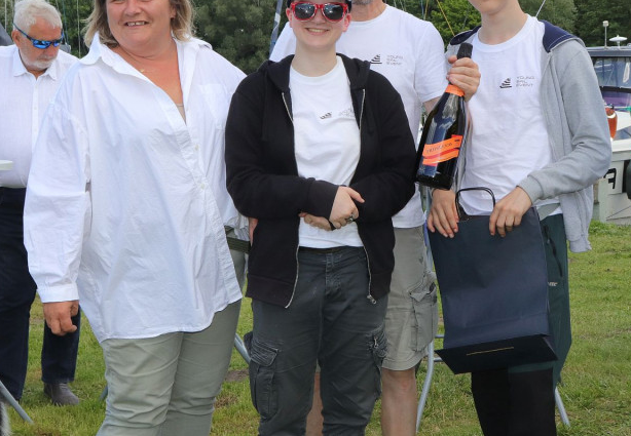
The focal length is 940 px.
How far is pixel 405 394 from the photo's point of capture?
3.40 meters

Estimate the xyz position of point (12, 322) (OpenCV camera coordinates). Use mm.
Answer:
(-1596, 551, 5126)

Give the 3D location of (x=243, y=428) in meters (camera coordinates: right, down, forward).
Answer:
(-0.36, 1.04, 4.75)

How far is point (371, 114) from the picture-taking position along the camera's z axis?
304 centimetres

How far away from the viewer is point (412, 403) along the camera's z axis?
3.43 metres

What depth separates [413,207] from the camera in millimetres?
3334

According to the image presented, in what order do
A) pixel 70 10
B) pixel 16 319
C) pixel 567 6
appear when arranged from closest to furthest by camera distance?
pixel 16 319 → pixel 567 6 → pixel 70 10

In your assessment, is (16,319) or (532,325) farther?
(16,319)

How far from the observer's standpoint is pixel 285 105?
119 inches

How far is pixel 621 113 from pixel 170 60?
13226 millimetres

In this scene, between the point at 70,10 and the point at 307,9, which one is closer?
the point at 307,9

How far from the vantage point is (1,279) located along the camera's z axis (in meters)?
5.13

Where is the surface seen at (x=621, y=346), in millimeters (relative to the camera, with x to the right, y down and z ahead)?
(1946, 819, 5935)

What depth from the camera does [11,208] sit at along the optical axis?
5.04 metres

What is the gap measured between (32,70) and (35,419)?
5.93 ft

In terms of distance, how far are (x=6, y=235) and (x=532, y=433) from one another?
311cm

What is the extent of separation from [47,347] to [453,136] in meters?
3.14

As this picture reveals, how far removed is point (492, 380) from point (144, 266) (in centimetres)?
126

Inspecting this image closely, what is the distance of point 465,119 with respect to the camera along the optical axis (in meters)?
3.08

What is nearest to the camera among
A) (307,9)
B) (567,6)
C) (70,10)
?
(307,9)

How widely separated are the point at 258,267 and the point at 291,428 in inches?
22.2

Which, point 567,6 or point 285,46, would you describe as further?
point 567,6

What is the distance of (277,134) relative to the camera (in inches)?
118
